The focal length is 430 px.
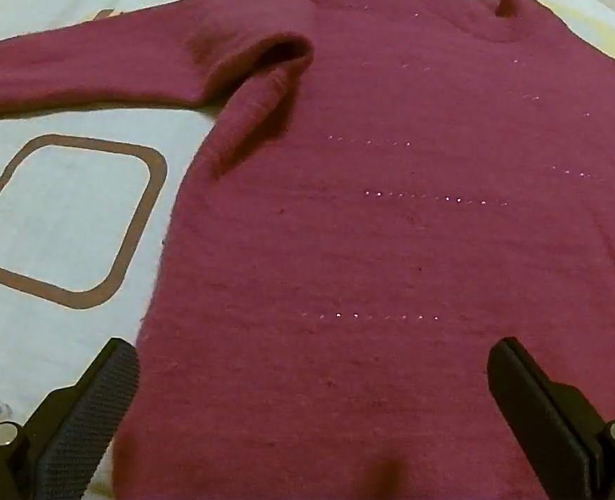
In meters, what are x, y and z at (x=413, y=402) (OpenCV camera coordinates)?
(0.042, 0.061, 0.161)

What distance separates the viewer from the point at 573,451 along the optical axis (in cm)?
6.3

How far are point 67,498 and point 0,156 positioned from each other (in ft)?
0.750

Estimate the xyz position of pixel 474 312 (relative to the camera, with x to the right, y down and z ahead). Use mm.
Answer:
(75, 29, 183)

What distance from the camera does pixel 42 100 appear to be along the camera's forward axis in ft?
0.750

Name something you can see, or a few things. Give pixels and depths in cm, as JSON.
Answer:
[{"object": "magenta knit sweater", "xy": [420, 214], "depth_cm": 20.7}]

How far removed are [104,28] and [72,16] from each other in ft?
0.233

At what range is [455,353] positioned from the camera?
17.2 cm

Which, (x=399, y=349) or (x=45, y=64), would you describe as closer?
(x=399, y=349)

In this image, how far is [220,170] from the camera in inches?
7.99

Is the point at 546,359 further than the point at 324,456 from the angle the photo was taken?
Yes

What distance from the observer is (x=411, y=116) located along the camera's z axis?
0.793 ft

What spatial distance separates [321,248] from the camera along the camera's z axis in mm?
191

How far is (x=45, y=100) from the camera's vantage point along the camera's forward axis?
0.752 ft

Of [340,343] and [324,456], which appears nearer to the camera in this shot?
[324,456]

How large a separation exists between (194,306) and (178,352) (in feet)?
0.067

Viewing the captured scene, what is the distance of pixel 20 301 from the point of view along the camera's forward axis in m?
0.170

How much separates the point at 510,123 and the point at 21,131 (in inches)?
12.48
